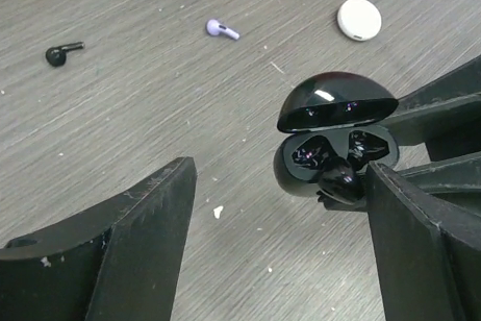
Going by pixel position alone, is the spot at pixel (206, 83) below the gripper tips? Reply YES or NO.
NO.
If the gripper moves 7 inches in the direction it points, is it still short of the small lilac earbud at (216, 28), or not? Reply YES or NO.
YES.
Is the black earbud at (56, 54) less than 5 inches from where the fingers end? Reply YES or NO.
NO.
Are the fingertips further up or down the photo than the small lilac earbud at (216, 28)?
Down.
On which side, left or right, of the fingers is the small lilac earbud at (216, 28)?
left
